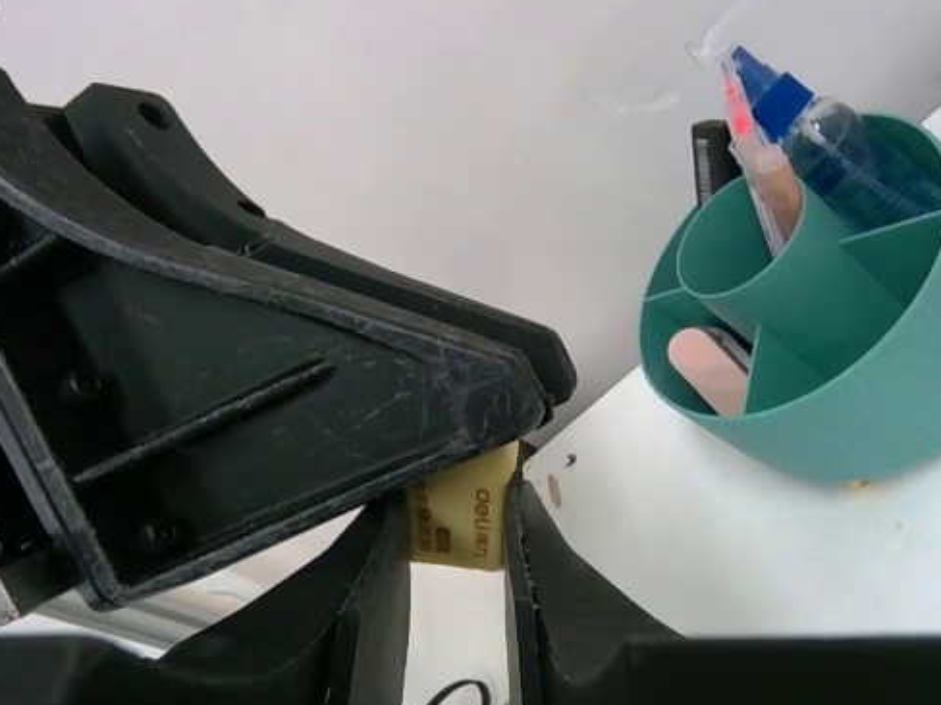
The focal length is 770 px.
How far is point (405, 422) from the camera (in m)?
0.13
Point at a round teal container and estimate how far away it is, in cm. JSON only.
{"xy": [876, 374], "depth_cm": 27.0}
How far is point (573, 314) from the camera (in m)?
0.53
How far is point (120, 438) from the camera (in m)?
0.14
